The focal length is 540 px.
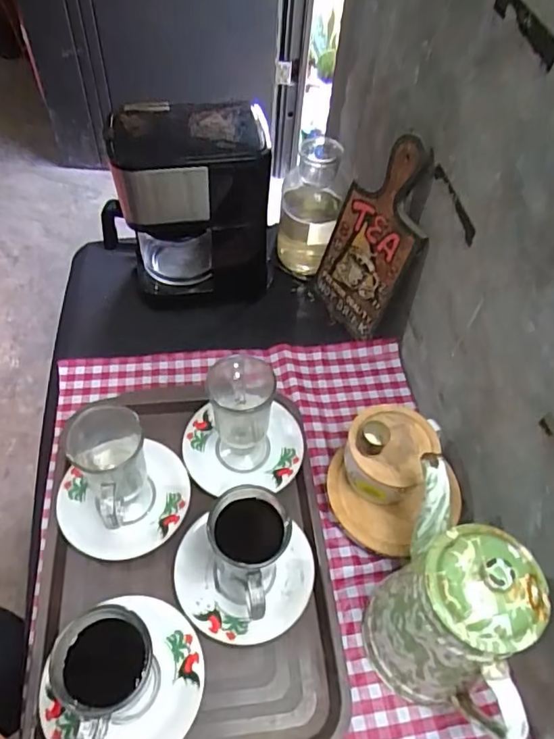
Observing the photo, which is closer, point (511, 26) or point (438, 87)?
point (511, 26)

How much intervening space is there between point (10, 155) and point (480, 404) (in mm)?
1846

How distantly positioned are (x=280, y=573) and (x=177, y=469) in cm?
16.9

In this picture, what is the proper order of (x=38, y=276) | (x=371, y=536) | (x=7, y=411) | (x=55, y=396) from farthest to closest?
1. (x=38, y=276)
2. (x=7, y=411)
3. (x=55, y=396)
4. (x=371, y=536)

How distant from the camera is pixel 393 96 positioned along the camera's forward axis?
0.777 m

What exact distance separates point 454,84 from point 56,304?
1.297 metres

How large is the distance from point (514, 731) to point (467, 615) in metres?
0.089

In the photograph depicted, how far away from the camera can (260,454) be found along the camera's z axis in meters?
0.670

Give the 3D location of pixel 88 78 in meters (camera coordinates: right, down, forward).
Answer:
(-0.475, -0.732, 1.357)

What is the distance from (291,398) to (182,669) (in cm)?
34.5

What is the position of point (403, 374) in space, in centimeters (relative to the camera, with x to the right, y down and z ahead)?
(18.1, 0.7, 76.9)

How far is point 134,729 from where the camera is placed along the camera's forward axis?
49.6 centimetres

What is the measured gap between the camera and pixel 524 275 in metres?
0.486

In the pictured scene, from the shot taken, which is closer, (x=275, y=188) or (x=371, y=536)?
(x=371, y=536)

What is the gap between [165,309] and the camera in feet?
2.665

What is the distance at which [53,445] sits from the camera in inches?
26.62

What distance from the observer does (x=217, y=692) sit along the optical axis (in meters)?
0.524

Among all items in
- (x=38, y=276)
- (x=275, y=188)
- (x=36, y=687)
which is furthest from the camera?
(x=275, y=188)

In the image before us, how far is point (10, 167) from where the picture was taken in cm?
178.8

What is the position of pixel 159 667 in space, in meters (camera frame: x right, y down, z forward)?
(-0.115, 0.294, 0.531)

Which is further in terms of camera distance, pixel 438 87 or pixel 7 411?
pixel 7 411

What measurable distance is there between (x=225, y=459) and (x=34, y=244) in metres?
1.340

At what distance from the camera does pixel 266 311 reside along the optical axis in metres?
0.842
